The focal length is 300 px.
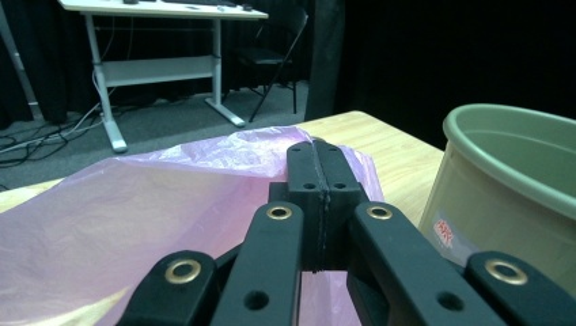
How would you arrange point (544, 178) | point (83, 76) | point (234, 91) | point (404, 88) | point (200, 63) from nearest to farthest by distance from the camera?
point (544, 178), point (404, 88), point (83, 76), point (200, 63), point (234, 91)

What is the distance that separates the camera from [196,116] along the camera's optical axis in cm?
213.3

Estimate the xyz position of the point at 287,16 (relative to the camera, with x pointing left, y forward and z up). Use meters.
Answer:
(-0.005, 2.149, 1.068)

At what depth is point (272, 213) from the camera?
7.6 cm

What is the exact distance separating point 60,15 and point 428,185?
2.031 m

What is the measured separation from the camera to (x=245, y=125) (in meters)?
2.082

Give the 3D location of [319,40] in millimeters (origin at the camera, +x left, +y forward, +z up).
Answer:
(-178, 1571, 656)

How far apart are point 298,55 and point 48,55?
59.91 inches

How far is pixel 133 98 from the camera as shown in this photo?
208.6 centimetres

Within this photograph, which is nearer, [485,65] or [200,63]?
[485,65]

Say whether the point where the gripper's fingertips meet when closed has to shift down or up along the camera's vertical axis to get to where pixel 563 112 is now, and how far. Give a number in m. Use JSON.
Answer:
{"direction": "up", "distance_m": 0.170}

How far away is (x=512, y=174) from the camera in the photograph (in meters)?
0.195

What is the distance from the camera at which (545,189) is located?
0.183 m

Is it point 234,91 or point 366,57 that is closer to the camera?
point 366,57

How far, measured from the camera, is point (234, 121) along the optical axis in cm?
207.3

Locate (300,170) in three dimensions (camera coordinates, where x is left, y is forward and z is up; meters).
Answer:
(-0.005, 0.098, -0.003)

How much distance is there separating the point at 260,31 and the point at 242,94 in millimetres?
533

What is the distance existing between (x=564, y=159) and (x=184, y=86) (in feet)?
7.675

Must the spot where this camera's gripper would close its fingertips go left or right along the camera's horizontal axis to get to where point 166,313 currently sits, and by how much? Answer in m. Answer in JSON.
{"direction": "left", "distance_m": 0.030}

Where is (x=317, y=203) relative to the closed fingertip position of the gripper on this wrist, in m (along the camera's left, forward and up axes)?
(0.002, -0.027, -0.005)

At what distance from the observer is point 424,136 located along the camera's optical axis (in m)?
1.315

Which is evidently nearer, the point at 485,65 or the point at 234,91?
the point at 485,65

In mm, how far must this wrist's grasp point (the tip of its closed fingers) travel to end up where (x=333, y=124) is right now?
627

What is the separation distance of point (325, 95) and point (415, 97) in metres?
0.529

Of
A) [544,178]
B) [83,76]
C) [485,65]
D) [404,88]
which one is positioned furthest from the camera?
[83,76]

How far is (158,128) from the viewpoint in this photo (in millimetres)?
1920

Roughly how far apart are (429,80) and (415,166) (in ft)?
2.666
